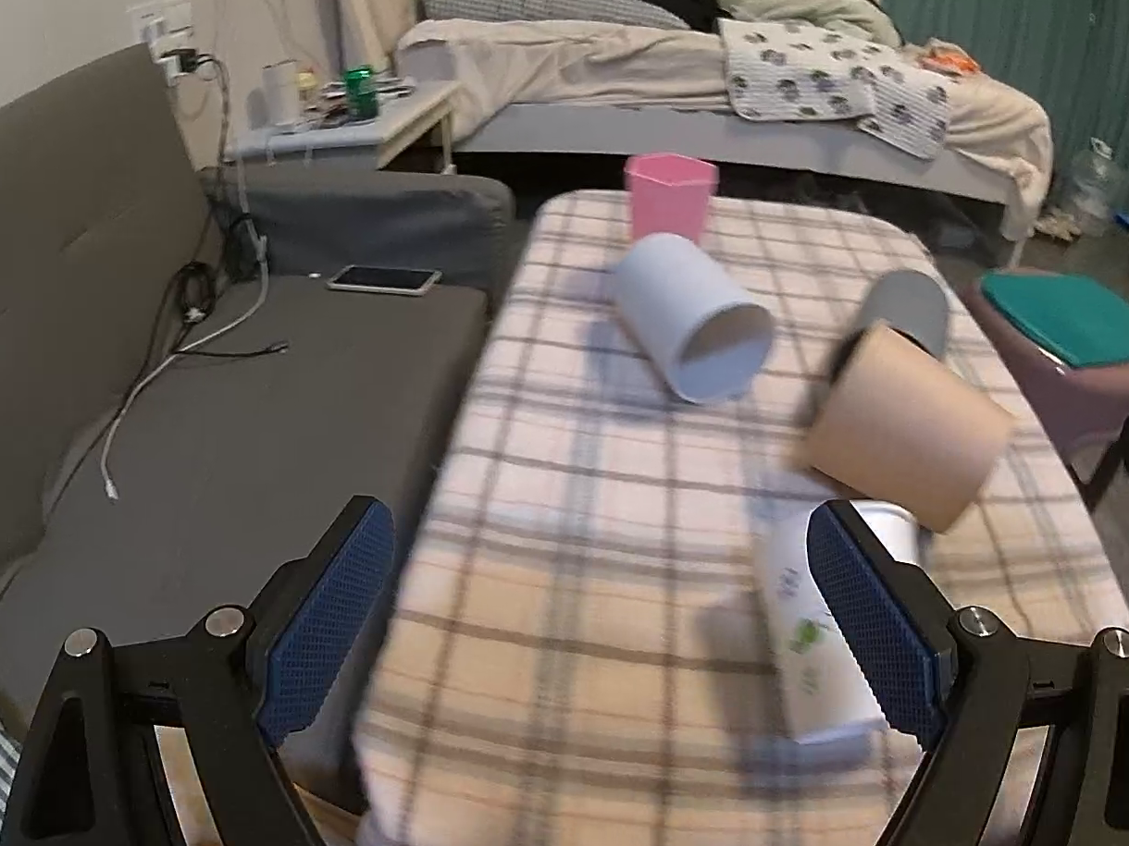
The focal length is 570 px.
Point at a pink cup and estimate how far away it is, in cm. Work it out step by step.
Position in the image: (674, 190)
Endpoints: (630, 196), (710, 198)
Apparent span = √((710 - 630)² + (198 - 196)²) = 80 px
Actual span ≈ 5.6 cm
Distance from the camera = focal length · actual span / apparent span = 570 · 5.6 / 80 = 39.9 cm
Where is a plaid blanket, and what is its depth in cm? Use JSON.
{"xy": [571, 724], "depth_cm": 18.5}
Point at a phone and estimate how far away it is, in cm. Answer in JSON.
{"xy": [396, 281], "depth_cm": 80.4}
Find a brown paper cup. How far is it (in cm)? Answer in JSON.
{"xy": [910, 435], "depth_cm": 22.9}
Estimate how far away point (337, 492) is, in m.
0.511
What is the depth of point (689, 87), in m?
1.350
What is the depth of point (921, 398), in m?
0.231
